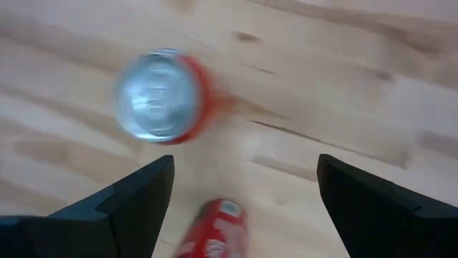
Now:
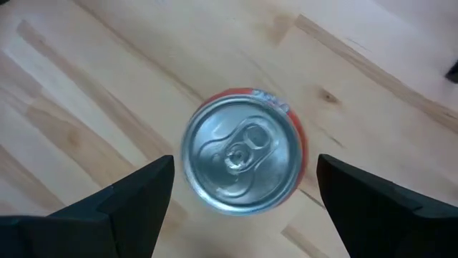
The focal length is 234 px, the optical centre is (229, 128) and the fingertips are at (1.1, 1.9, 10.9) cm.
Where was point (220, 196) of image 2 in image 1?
[161, 133]
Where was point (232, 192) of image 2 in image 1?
[165, 127]
